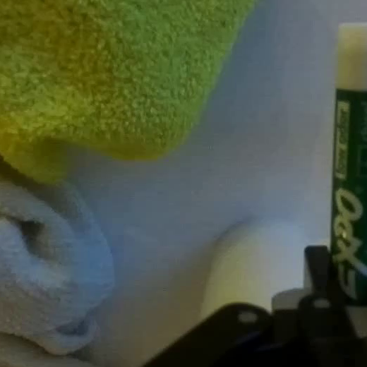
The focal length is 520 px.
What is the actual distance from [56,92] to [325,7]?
0.134 m

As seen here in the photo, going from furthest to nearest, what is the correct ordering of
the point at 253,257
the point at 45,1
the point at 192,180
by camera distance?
the point at 192,180 → the point at 253,257 → the point at 45,1

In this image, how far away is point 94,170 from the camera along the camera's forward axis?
288 mm

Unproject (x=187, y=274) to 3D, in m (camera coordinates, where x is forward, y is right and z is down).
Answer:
(0.315, 0.003, 0.056)

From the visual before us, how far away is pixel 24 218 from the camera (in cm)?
24.9

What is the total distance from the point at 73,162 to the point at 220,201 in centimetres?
8.1

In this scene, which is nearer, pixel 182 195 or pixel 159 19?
pixel 159 19

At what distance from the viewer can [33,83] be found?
0.203 m

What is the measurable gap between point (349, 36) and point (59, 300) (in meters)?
0.193

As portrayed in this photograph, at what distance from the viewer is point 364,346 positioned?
0.097 metres

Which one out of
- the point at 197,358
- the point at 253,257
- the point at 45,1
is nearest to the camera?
the point at 197,358

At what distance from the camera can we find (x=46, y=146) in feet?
0.746

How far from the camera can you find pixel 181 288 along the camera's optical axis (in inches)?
12.56

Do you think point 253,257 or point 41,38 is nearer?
point 41,38

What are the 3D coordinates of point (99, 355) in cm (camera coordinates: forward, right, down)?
(34.2, -5.4, 11.2)

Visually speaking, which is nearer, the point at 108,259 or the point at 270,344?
the point at 270,344

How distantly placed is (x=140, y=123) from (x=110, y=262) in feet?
0.377

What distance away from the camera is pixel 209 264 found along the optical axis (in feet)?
1.019

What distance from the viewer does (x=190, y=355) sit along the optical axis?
0.346ft

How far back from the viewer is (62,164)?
0.251 m

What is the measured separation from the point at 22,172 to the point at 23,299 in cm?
6.1

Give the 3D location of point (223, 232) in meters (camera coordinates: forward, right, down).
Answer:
(0.301, 0.023, 0.028)
